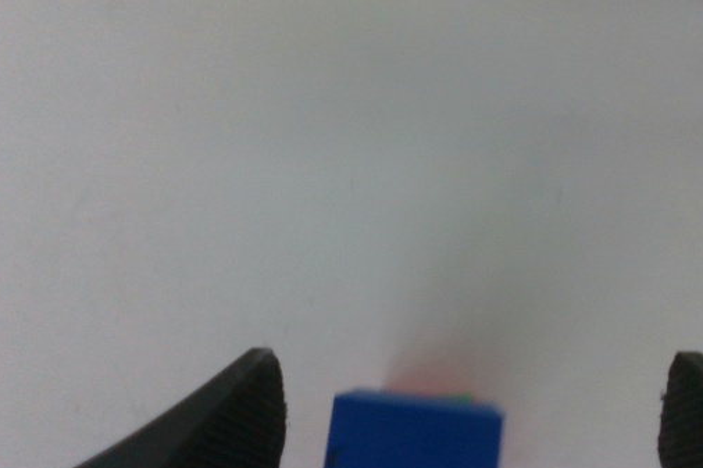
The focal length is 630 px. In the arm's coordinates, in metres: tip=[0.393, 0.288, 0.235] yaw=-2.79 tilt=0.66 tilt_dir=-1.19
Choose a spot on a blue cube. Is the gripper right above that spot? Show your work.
Blue cube: at (414, 432)
Going straight down, the gripper lands at: (462, 414)
Offset right in the image ≈ -0.016 m
Offset up in the image ≈ -0.006 m
Image right, in the arm's axes = (cos(yaw), sin(yaw)) = (cos(-2.79), sin(-2.79)) = (-0.939, -0.344)
Image up, in the arm's axes = (-sin(yaw), cos(yaw)) = (0.344, -0.939)
Move = offset right × image right + offset up × image up = -0.016 × (-0.939, -0.344) + (-0.006) × (0.344, -0.939) = (0.013, 0.011) m
Goal = tip + move = (0.393, 0.288) + (0.013, 0.011) = (0.406, 0.299) m
Length of the move = √(0.013² + 0.011²) = 0.017 m
Lined up (within 0.02 m)? 0.017 < 0.02, so yes
